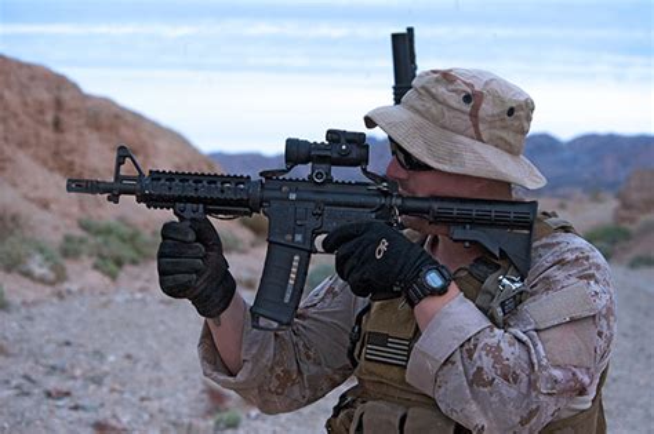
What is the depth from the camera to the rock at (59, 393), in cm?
760.2
